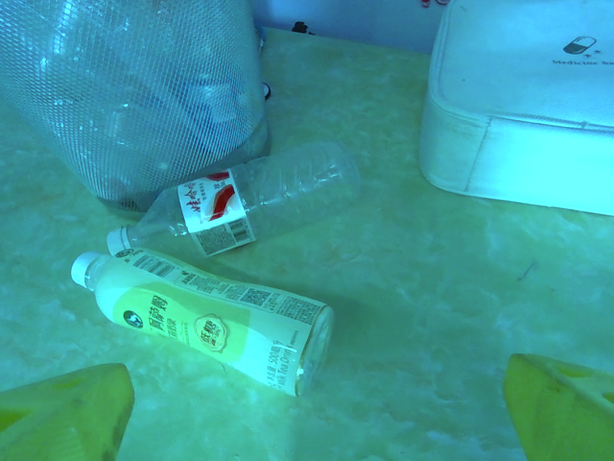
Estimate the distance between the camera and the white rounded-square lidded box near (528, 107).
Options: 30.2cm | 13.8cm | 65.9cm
30.2cm
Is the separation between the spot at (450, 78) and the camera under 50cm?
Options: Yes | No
Yes
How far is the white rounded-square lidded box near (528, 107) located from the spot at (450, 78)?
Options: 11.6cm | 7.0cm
7.0cm
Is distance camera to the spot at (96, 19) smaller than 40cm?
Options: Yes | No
Yes
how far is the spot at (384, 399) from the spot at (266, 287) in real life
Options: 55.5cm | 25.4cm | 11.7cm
11.7cm
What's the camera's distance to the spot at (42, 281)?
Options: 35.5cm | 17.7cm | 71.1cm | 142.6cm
35.5cm
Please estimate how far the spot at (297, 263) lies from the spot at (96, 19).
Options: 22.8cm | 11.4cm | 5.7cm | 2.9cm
22.8cm
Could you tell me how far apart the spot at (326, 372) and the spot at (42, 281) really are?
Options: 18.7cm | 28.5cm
28.5cm
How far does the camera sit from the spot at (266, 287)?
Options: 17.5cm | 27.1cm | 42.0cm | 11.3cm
27.1cm
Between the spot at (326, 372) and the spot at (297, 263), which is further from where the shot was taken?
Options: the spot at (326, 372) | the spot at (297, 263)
the spot at (297, 263)
